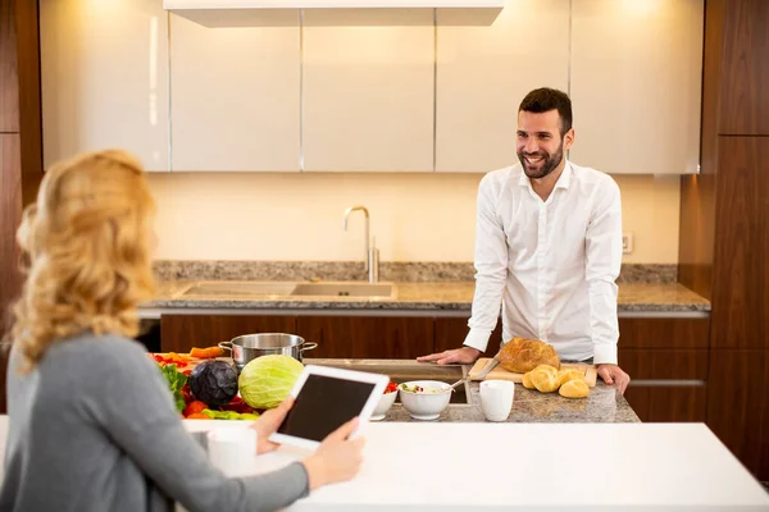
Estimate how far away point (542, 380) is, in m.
2.40
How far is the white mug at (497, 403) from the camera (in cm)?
212.3
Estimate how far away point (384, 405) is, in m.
2.17
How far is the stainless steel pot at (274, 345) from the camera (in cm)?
242.6
